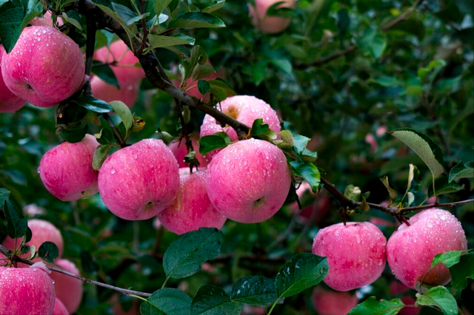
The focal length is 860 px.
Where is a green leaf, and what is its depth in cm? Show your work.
Position in the image: (191, 252)
Endpoints: (164, 271), (220, 231)
Size in the image = √((220 − 164)² + (271 − 231)²) = 69 px
Physical size ≈ 6.6 cm
Depth = focal length × physical size ÷ size in the image = 860 × 6.6 ÷ 69 = 82.3 cm
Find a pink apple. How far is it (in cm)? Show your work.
Position in the image: (248, 180)
Endpoints: (215, 208), (282, 152)
Size in the image = √((282 − 215)² + (208 − 152)²) = 87 px
Physical size ≈ 8.1 cm
Depth = focal length × physical size ÷ size in the image = 860 × 8.1 ÷ 87 = 80.1 cm
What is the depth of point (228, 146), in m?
0.81
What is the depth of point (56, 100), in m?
0.83
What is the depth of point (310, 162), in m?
0.82
